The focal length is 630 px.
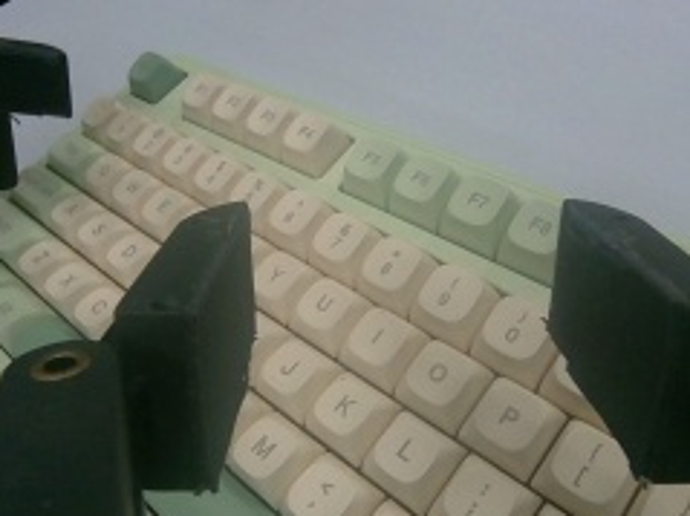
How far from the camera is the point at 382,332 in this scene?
0.518ft

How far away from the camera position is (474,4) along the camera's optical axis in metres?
0.30

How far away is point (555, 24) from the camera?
274mm

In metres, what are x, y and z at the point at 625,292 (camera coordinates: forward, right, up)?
(0.080, 0.036, -0.004)

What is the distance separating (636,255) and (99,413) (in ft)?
0.22

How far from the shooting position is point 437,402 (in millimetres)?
144

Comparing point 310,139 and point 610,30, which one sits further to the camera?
point 610,30

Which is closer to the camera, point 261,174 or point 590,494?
point 590,494

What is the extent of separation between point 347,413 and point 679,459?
84 millimetres

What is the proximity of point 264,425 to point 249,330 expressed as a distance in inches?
2.30

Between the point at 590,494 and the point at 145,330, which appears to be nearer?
the point at 145,330

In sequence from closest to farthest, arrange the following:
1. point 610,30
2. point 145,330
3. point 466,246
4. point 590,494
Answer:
1. point 145,330
2. point 590,494
3. point 466,246
4. point 610,30

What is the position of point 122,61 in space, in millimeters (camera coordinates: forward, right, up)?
(347, -122, 108)

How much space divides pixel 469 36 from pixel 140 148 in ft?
0.51

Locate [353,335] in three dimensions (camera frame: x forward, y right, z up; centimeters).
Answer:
(16.0, 0.2, -2.0)

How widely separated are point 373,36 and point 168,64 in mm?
102

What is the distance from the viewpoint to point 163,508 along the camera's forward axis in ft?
0.49

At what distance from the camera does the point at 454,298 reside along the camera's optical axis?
0.15 meters

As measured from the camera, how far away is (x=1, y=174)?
172 mm

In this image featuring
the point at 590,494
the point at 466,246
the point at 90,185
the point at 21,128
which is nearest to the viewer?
the point at 590,494

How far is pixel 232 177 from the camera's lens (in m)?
0.20

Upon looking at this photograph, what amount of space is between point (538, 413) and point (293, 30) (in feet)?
0.83

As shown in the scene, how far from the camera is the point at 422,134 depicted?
250 millimetres
